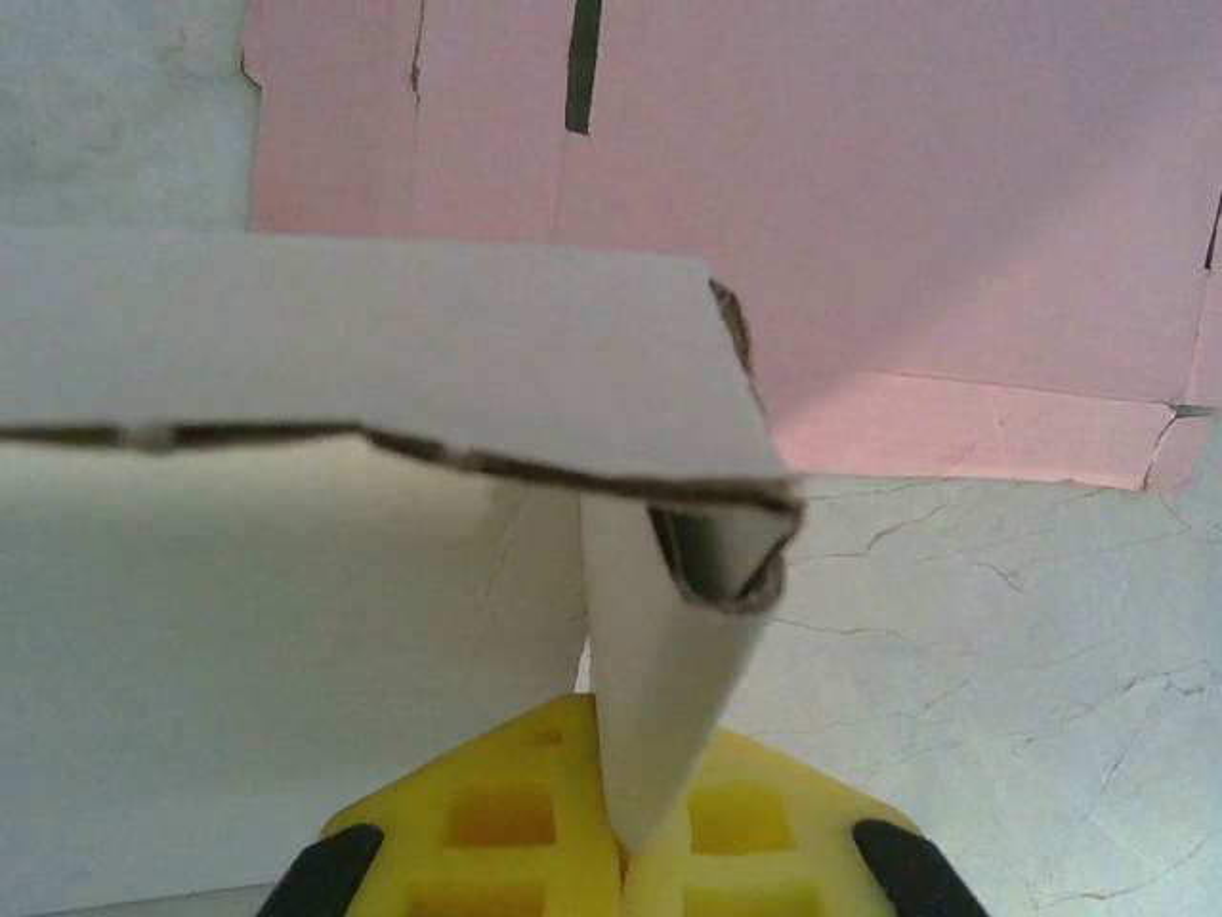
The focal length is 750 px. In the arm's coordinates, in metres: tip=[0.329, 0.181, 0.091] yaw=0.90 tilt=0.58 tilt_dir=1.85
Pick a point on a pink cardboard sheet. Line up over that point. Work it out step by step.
Pink cardboard sheet: at (951, 201)
Going straight down, the gripper lands at: (486, 623)
Offset right in the picture ≈ 0.130 m
Offset up in the picture ≈ 0.107 m
Picture right, in the arm's axes = (cos(yaw), sin(yaw)) = (cos(0.90), sin(0.90)) = (0.622, 0.783)
Picture up, in the arm's axes = (-sin(yaw), cos(yaw)) = (-0.783, 0.622)
Move = offset right × picture right + offset up × picture up = 0.130 × (0.622, 0.783) + 0.107 × (-0.783, 0.622) = (-0.003, 0.168) m
New position = tip + move = (0.329, 0.181) + (-0.003, 0.168) = (0.326, 0.349) m
Length of the move = √((-0.003)² + 0.168²) = 0.168 m
Lined up before moving (within 0.02 m)? 0.168 ≥ 0.02, so no
